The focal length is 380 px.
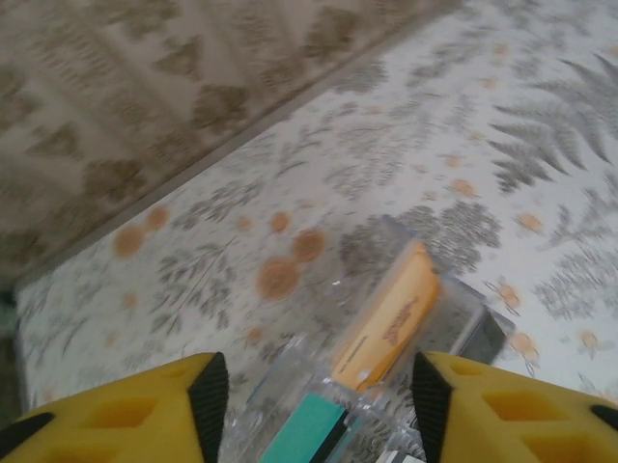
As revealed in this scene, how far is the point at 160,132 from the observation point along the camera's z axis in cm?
39.1

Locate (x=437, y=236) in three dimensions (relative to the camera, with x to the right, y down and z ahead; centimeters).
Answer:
(10.4, 0.4, 31.2)

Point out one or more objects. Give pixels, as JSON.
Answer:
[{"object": "clear plastic tray", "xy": [438, 288]}]

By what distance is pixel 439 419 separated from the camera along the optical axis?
0.08 metres

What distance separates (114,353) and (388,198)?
0.979 feet

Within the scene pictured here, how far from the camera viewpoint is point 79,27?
28.6 centimetres

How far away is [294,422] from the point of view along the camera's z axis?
20.4 centimetres

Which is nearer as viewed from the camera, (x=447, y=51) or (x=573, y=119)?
(x=573, y=119)

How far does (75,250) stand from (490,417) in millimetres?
471

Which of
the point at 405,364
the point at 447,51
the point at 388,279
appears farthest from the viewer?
the point at 447,51

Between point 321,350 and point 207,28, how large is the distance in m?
0.29

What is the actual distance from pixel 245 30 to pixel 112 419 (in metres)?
0.36

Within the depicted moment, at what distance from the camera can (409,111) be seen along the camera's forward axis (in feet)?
1.20

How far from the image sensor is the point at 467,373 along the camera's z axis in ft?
0.25

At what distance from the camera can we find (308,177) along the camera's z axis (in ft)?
1.21

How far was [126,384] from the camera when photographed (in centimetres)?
7.4

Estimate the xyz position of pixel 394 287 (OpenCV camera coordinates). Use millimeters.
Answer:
(46, 31, 211)

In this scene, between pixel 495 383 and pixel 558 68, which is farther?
pixel 558 68
